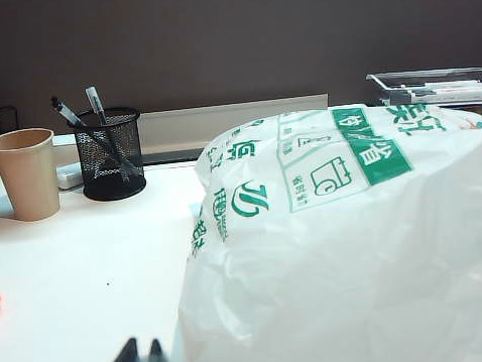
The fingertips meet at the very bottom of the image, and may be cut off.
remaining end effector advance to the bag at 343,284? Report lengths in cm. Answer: 10.0
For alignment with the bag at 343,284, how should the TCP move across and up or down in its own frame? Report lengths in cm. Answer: 8.2 right / 7.2 down
